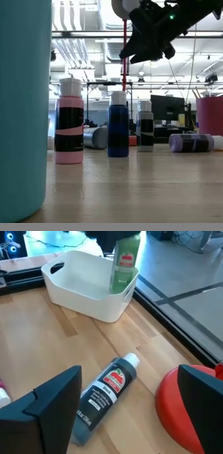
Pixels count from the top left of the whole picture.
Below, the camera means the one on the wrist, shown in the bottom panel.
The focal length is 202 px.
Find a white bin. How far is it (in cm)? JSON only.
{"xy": [84, 285], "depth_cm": 53.5}
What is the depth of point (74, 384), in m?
0.091
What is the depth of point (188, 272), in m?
2.488
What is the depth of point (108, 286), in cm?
51.9
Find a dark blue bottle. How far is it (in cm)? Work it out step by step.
Pixel: (104, 393)
Edge pixels: (87, 386), (112, 405)
Apparent size = √((112 − 87)² + (405 − 386)²) = 31 px
Physical size ≈ 4.4 cm
Distance from the camera = focal length × physical size ÷ apparent size = 202 × 4.4 ÷ 31 = 28.7 cm
